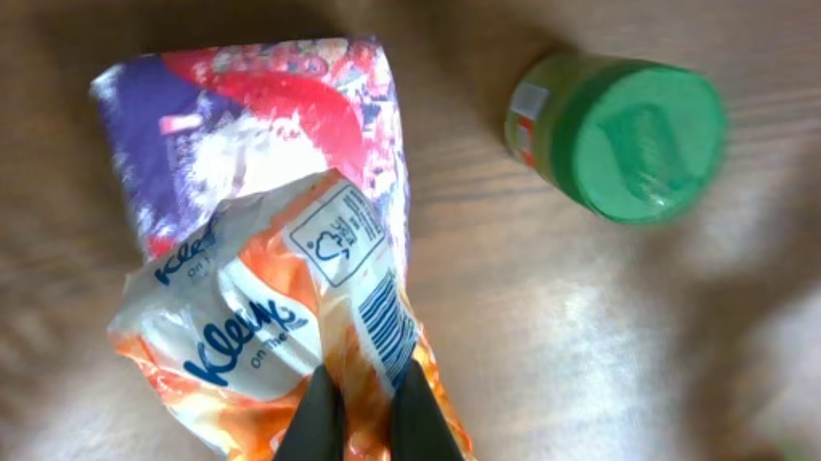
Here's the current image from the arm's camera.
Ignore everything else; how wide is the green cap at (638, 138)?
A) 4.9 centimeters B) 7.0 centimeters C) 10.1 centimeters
B
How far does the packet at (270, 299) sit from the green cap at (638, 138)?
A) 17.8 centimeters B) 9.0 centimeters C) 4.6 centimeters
A
